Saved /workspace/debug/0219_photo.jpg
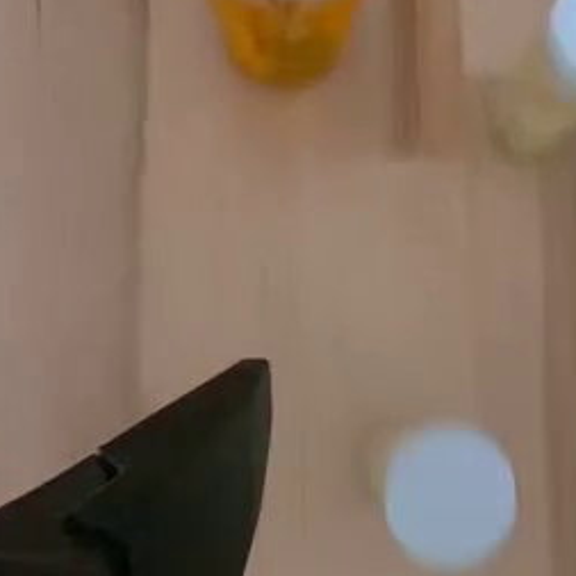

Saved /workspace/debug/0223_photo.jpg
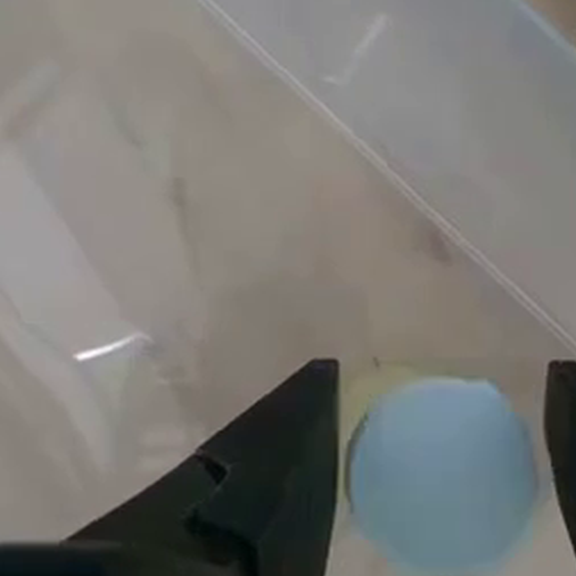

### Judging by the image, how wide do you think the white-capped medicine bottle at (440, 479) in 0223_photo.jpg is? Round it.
Close to 1 inch.

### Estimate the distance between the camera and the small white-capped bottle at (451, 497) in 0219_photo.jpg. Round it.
I'd estimate 6 inches.

